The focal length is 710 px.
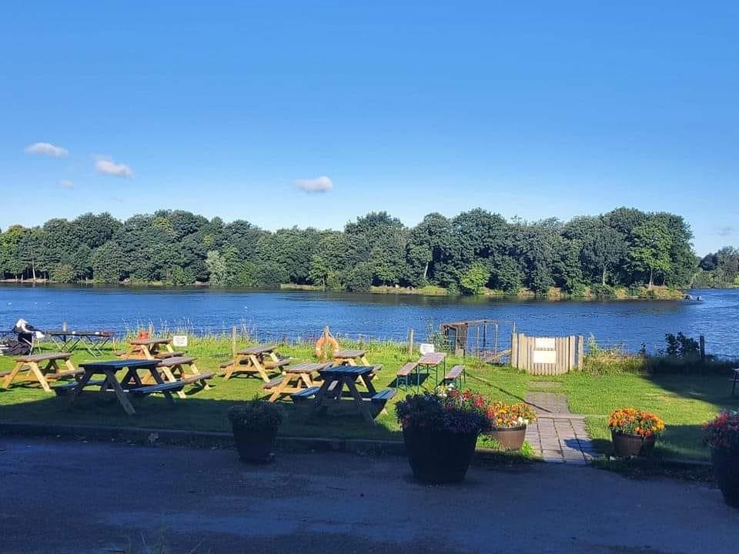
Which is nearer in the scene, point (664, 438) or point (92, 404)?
point (664, 438)

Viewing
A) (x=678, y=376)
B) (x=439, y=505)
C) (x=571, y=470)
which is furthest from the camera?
(x=678, y=376)

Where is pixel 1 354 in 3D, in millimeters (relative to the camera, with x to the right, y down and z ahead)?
(-10301, 2163, 19719)

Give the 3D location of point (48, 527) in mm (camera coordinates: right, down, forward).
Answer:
(-2541, 1981, 5574)

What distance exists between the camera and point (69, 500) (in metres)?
6.38

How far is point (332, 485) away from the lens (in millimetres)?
7090

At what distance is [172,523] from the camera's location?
5.70 metres

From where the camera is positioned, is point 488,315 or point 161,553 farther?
point 488,315

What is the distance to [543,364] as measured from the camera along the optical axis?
18.9m

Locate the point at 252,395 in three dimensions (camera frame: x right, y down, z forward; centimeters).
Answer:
(-222, 226, 1341)

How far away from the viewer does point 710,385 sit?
16.7 metres

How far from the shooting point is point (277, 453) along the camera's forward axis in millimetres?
8562

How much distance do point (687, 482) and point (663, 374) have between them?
39.8 ft

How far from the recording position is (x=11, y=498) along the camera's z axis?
6.39m

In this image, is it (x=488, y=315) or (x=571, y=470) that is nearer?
(x=571, y=470)

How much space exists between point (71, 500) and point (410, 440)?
3208 mm

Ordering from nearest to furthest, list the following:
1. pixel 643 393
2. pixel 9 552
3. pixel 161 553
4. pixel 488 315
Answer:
pixel 161 553 < pixel 9 552 < pixel 643 393 < pixel 488 315

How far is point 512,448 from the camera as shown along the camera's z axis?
823cm

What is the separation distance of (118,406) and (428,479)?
21.6ft

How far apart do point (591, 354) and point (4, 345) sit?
55.6 ft

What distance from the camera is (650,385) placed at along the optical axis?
54.0ft

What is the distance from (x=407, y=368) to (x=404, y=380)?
2.68 metres

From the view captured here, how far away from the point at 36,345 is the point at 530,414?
1926cm
